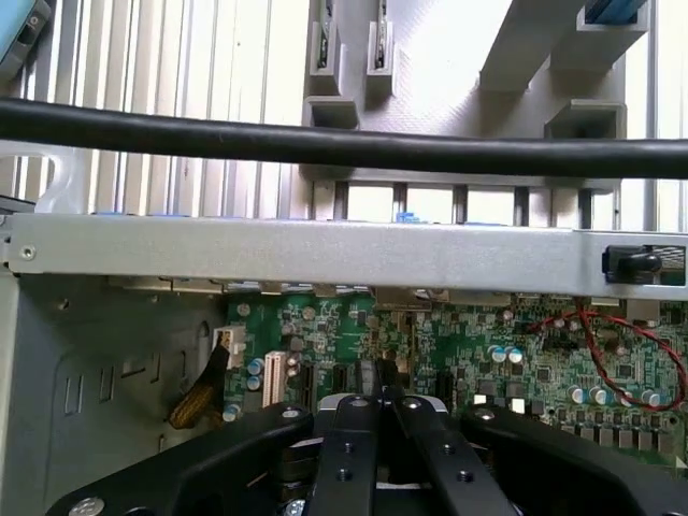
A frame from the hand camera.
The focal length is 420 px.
For the spot at (507,42) and the spot at (184,276), which is farther from the camera? Use a full sentence.
Answer: In this photo, of the spot at (507,42) and the spot at (184,276), the more distant one is the spot at (507,42).
Which is closer: the spot at (673,344), the spot at (410,242)? Use a full sentence.
Answer: Of the spot at (673,344) and the spot at (410,242), nearest the camera position is the spot at (410,242).
I want the one farther from the camera, the spot at (233,254) or the spot at (626,31). Use a full sentence.
Answer: Of the spot at (233,254) and the spot at (626,31), the camera is farther from the spot at (626,31).
